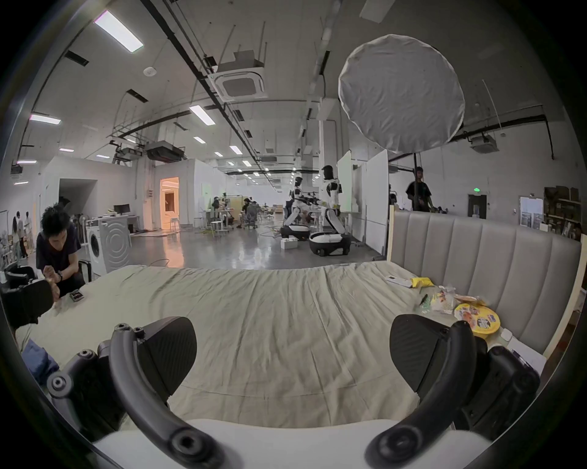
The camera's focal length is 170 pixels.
Q1. Say how far the spot at (207,167) is from the spot at (383,164). In m, please. Use a full sentence.
A1. Measured in 3D, the distance from the spot at (207,167) to the spot at (383,164) is 7.02 metres.

Q2. Say how far the spot at (159,225) is from the spot at (246,132). In m, please. Use a full sentence.
A2. Measured in 3D, the distance from the spot at (159,225) to the spot at (246,132) is 5.58 metres.

Q3. Say how far the spot at (234,311) is from the spot at (350,361). In m, please. Use a full sentence.
A3. Measured in 3D, the distance from the spot at (234,311) to the spot at (350,361) is 0.43 metres.

Q4. Guess how far the spot at (246,132) is from the lens. In m, please. Use a full sentence.
A4. The distance between the lens and the spot at (246,132) is 6.84 metres.

